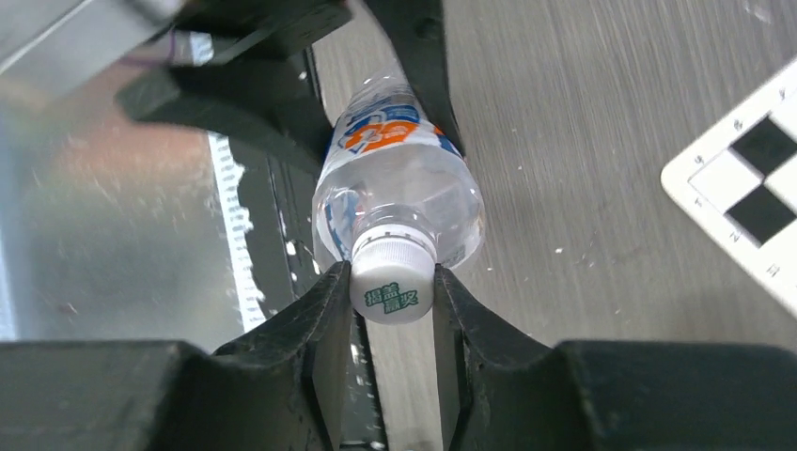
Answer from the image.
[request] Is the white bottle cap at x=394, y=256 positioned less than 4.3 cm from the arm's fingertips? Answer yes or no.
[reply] yes
